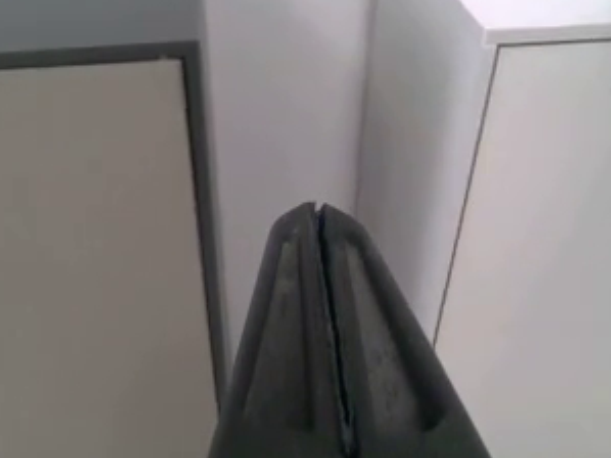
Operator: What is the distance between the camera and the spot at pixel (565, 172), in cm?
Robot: About 50.2 cm
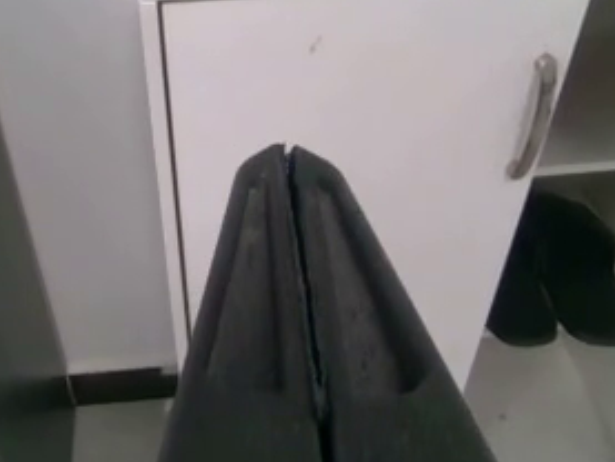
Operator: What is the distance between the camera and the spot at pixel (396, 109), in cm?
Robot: About 47.1 cm
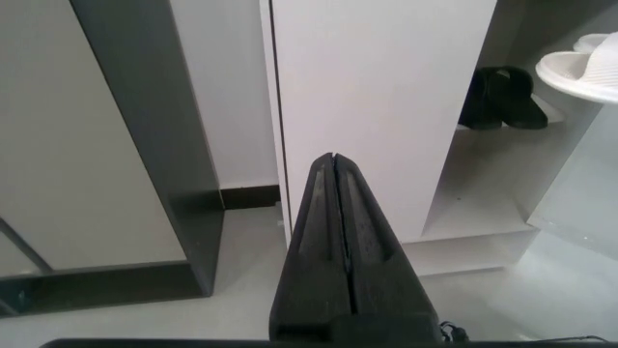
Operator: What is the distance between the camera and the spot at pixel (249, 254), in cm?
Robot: About 75.9 cm
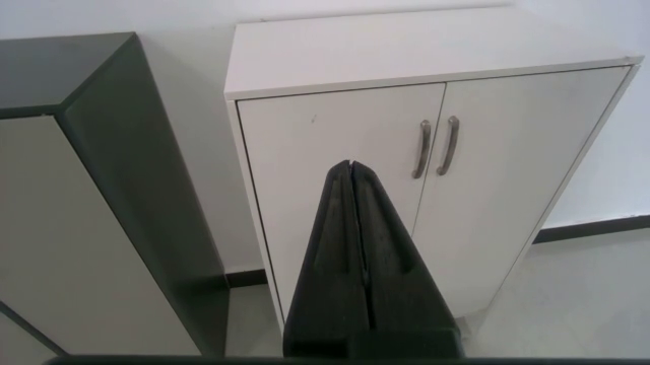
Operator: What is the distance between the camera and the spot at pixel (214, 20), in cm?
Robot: About 60.7 cm
